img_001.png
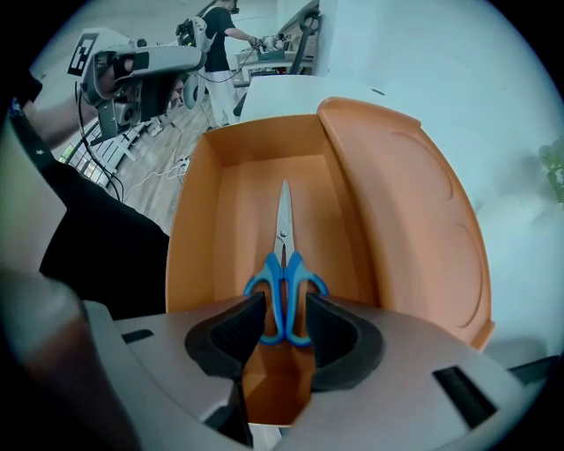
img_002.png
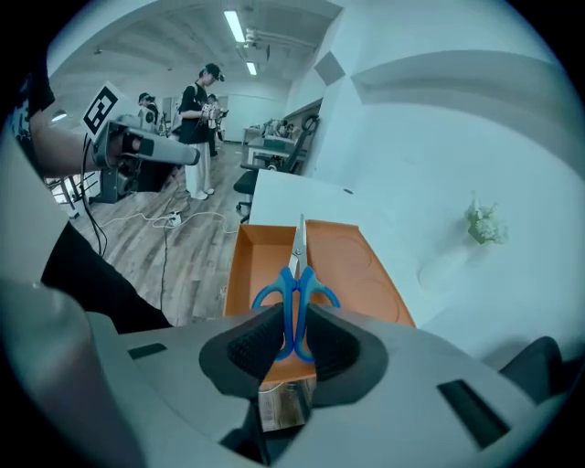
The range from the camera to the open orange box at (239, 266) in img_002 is 0.24 m.
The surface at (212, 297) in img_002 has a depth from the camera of 0.90 m.
